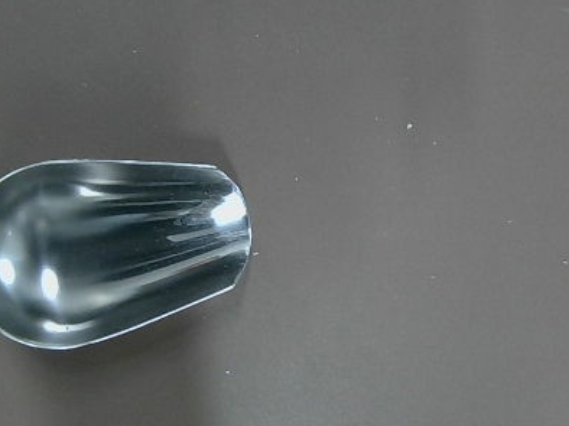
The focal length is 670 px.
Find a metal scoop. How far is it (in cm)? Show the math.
Location: (81, 250)
Opposite edges: (46, 162), (46, 347)
Size in pixels = 347 - 162 = 185 px
True size ≈ 9.6 cm
Distance from the camera = focal length · true size / size in pixels = 670 · 9.6 / 185 = 34.8 cm
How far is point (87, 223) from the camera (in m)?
0.351
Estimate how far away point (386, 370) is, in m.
0.389
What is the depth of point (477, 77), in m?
0.375
